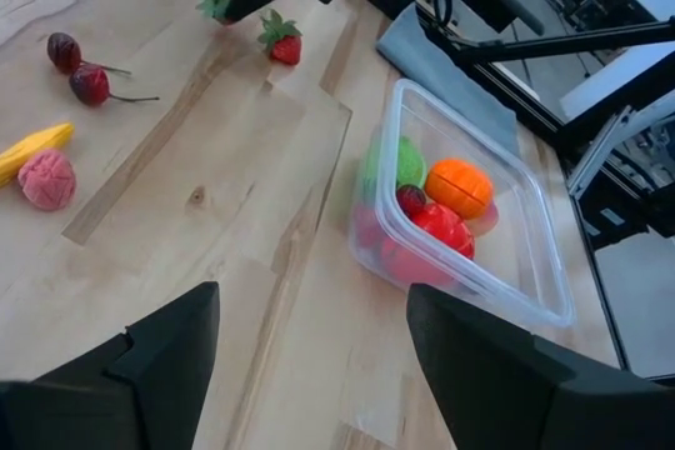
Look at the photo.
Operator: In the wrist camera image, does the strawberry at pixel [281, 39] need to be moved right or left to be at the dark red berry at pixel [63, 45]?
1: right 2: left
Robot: 2
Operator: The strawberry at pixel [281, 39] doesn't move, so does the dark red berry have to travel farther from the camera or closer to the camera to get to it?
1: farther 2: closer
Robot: 1
